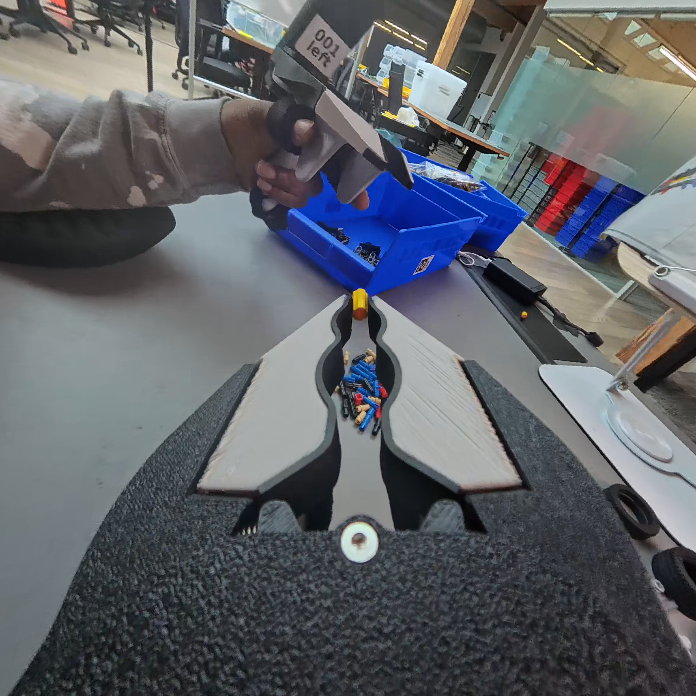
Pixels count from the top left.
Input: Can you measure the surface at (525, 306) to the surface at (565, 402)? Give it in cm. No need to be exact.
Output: 24cm
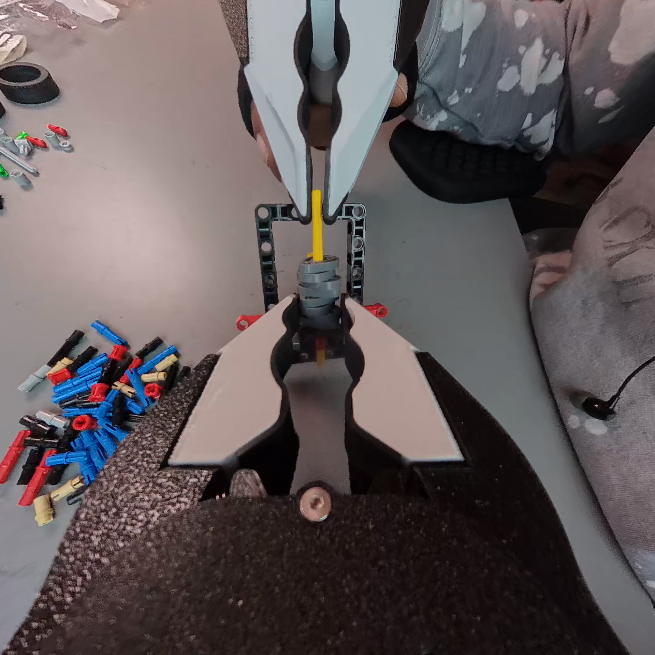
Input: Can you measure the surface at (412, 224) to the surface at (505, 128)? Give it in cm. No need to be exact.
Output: 14cm
